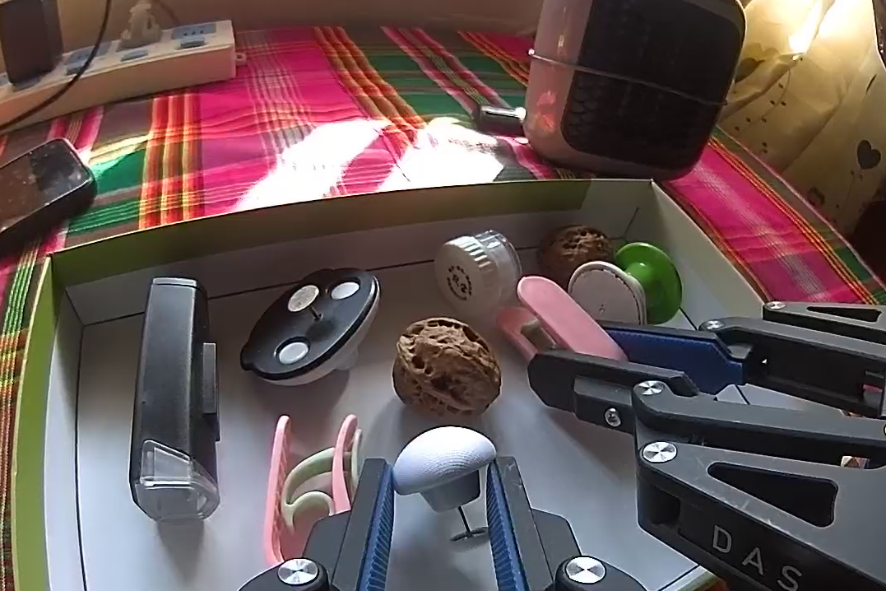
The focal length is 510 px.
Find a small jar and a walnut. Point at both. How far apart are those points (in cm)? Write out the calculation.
Small jar: at (475, 272), depth ≈ 16.3 cm
Walnut: at (446, 366), depth ≈ 13.6 cm
Difference in the image plane ≈ 3.1 cm
Depth difference = 16.3 − 13.6 = 2.7 cm
Straight-line distance = √(difference in the image plane² + depth difference²) = √(3.1² + 2.7²) = 4.1 cm
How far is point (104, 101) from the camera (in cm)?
25.3
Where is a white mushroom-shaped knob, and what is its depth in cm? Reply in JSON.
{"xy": [442, 457], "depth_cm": 11.6}
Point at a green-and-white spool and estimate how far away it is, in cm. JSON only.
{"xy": [635, 288], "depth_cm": 15.8}
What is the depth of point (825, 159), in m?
0.615
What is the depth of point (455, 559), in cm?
12.6
